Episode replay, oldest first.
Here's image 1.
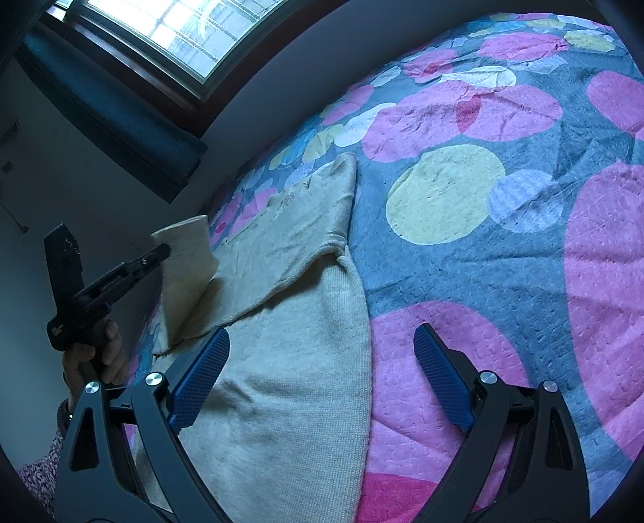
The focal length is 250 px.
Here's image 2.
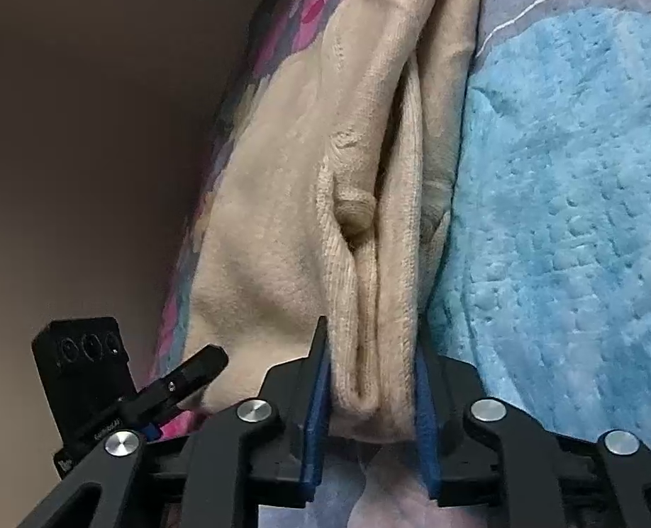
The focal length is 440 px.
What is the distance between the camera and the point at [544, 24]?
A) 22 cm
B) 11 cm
B)
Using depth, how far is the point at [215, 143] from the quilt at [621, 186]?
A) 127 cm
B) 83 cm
B)
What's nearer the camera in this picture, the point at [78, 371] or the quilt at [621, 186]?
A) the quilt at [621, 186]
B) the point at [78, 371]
A)
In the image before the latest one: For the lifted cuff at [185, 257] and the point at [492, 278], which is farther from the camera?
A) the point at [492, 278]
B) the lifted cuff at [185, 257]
B)
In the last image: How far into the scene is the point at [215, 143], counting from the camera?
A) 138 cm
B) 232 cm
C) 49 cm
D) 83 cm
D)
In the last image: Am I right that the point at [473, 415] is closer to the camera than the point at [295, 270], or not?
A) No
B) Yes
B)
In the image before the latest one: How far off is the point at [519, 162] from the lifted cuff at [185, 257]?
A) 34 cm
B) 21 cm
A)
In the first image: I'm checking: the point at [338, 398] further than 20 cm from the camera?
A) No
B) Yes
A)
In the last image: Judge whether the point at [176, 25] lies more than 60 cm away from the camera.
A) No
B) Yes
B)
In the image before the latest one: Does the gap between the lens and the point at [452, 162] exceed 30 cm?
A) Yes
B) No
B)
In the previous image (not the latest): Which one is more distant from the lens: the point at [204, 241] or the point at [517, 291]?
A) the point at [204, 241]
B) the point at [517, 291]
A)
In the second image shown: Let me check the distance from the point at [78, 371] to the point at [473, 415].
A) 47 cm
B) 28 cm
B)
